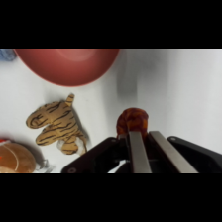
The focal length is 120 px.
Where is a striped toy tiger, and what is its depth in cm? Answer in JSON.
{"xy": [55, 124], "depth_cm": 23.0}
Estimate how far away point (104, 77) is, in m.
0.249
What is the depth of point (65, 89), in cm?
26.0
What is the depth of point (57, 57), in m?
0.228
